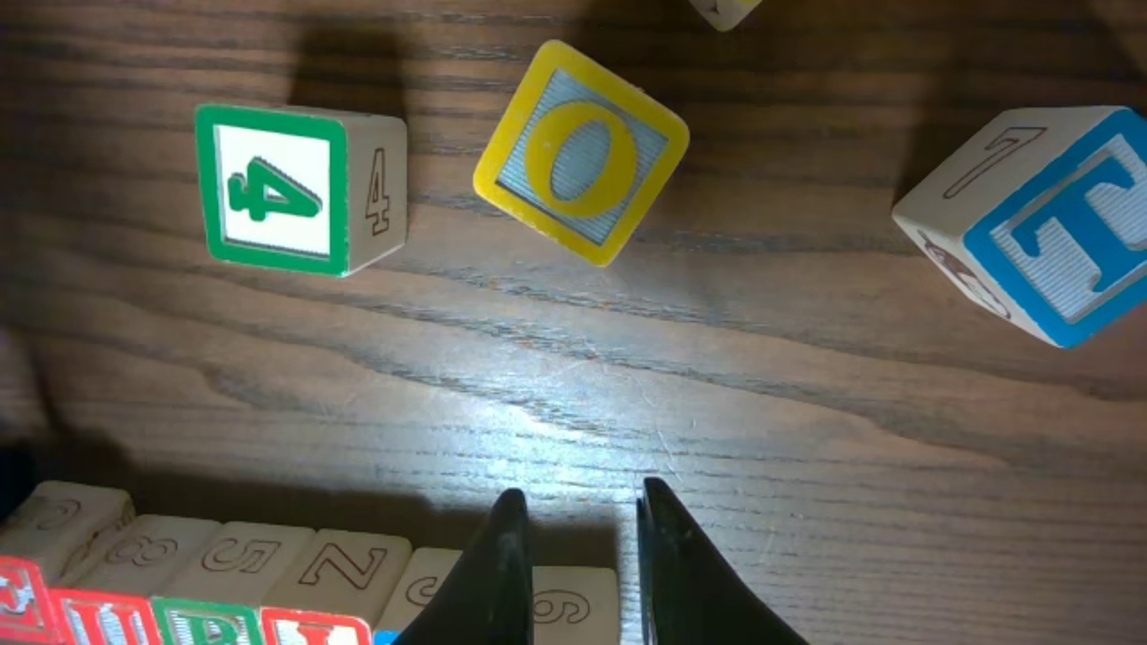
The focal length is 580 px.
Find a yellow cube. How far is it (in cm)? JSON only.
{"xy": [586, 146], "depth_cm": 10.0}
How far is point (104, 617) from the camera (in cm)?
15.5
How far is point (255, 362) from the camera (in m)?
0.158
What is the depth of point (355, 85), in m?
0.131
